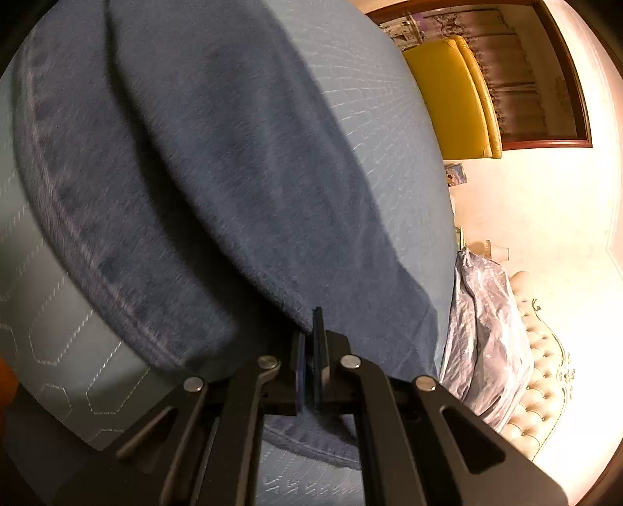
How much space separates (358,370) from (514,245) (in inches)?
115.63

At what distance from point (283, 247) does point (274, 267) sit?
1.4 cm

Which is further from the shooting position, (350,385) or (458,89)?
(458,89)

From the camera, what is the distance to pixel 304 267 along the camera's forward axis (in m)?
0.142

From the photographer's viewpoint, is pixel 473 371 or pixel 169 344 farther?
pixel 473 371

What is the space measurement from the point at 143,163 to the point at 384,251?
0.224m

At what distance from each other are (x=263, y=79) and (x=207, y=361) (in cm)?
16.6

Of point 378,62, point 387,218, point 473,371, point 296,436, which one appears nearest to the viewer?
point 296,436

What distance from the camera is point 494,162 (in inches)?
64.63

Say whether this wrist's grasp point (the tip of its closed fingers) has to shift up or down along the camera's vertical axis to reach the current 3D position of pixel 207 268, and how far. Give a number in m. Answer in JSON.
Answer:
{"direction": "up", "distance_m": 0.030}

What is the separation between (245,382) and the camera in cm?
6.7

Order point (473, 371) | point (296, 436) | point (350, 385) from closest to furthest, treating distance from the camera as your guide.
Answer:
point (350, 385)
point (296, 436)
point (473, 371)

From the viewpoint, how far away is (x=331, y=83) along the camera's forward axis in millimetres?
204

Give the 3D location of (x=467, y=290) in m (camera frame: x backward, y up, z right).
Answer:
(-1.184, -0.185, 0.931)

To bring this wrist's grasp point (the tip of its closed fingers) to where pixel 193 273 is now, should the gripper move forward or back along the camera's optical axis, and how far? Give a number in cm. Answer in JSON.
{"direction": "back", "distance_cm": 3.5}

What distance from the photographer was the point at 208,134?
0.313 feet

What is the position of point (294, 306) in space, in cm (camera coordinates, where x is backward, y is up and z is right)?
(-11.8, -2.4, -0.7)

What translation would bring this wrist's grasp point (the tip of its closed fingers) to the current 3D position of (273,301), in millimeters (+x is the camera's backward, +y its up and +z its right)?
(15, 14, -17)

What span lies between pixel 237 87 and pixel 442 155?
173.3cm

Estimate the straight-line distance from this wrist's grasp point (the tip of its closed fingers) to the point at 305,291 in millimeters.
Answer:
18

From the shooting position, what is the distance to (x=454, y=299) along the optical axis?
112.5cm

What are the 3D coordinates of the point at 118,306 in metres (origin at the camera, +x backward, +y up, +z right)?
(-0.067, -0.017, -0.070)

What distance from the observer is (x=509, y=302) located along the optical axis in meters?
1.041

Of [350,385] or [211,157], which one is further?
[211,157]

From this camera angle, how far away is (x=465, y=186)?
1.950m

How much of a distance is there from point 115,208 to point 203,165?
0.042 metres

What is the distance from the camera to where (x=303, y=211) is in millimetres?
149
